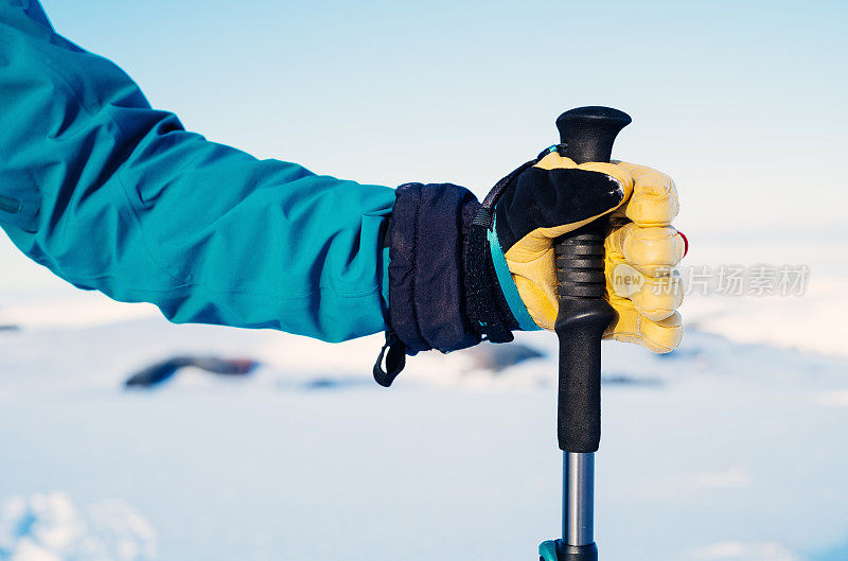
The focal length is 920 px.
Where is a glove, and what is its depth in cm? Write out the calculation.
Pixel: (516, 258)
Edge pixels: (387, 281), (675, 230)
Apparent size = √((675 − 387)² + (281 − 230)²) = 292 px
Physical size ≈ 16.6 cm
Depth = focal length × physical size / apparent size = 920 × 16.6 / 292 = 52.3 cm
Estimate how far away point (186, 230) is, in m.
0.546
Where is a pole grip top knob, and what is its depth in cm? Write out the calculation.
Pixel: (590, 133)
Edge pixels: (562, 143), (630, 117)
Apparent size = √((630 − 562)² + (143 − 117)²) = 73 px
Physical size ≈ 3.7 cm
Depth = focal length × physical size / apparent size = 920 × 3.7 / 73 = 46.6 cm
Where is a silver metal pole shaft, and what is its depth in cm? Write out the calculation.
Pixel: (578, 497)
Edge pixels: (578, 452), (579, 544)
Apparent size = √((579 − 578)² + (544 − 452)²) = 92 px
Physical size ≈ 5.0 cm
Depth = focal length × physical size / apparent size = 920 × 5.0 / 92 = 50.0 cm
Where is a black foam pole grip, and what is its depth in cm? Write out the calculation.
Pixel: (583, 288)
Edge pixels: (577, 451), (589, 107)
Apparent size = √((589 − 577)² + (451 − 107)²) = 344 px
Physical size ≈ 18.0 cm
Depth = focal length × physical size / apparent size = 920 × 18.0 / 344 = 48.1 cm
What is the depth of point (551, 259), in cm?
50.7
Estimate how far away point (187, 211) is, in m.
0.546
